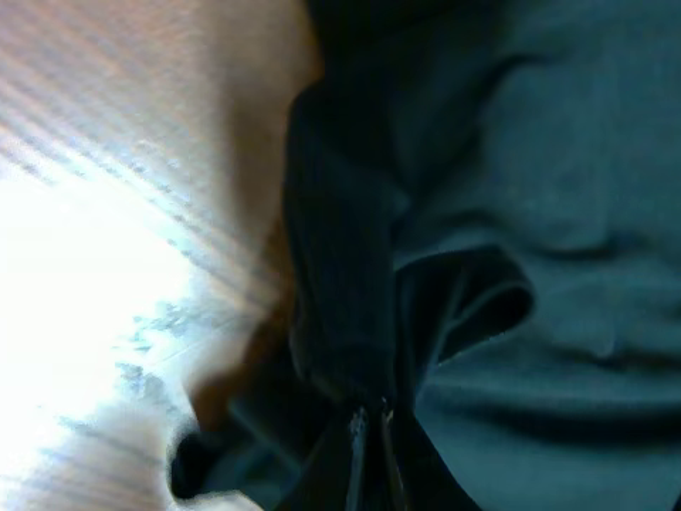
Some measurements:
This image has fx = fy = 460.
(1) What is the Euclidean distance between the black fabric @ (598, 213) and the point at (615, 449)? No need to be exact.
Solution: About 15cm, straight-line.
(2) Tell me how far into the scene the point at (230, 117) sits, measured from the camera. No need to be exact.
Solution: Depth: 18cm.
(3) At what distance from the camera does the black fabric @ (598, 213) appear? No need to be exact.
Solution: 22cm, roughly.
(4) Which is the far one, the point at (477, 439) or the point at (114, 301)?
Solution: The more distant is the point at (477, 439).
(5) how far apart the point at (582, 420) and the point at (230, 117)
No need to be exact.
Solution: Around 24cm, point to point.
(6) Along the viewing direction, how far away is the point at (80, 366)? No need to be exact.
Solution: Looks like 18cm.
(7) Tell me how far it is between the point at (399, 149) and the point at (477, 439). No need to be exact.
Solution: It's about 15cm.
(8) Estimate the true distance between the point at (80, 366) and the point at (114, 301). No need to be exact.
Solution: Close to 3cm.
